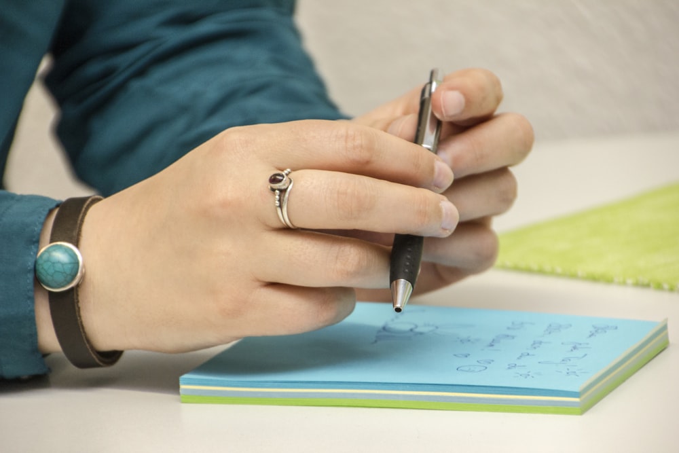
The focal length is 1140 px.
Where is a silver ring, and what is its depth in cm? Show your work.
Location: (282, 194)
Edges: (279, 172), (287, 227)
Size in pixels = √((287 − 279)² + (227 − 172)²) = 56 px
True size ≈ 1.8 cm
Distance = focal length × true size / size in pixels = 1140 × 1.8 / 56 = 36.6 cm
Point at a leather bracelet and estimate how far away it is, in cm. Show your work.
Location: (66, 282)
Edges: (61, 204), (79, 367)
Size in pixels = √((79 − 61)² + (367 − 204)²) = 164 px
True size ≈ 5.8 cm
Distance = focal length × true size / size in pixels = 1140 × 5.8 / 164 = 40.3 cm
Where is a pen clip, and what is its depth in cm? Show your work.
Location: (428, 115)
Edges: (426, 148), (432, 69)
Size in pixels = √((432 − 426)² + (148 − 69)²) = 79 px
True size ≈ 3.1 cm
Distance = focal length × true size / size in pixels = 1140 × 3.1 / 79 = 44.7 cm
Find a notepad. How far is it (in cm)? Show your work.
Location: (434, 360)
Edges: (180, 381), (665, 343)
Size in pixels = √((665 − 180)² + (381 − 343)²) = 486 px
True size ≈ 16.7 cm
Distance = focal length × true size / size in pixels = 1140 × 16.7 / 486 = 39.2 cm
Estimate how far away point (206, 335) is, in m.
0.40
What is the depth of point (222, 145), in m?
0.39
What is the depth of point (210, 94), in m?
0.60
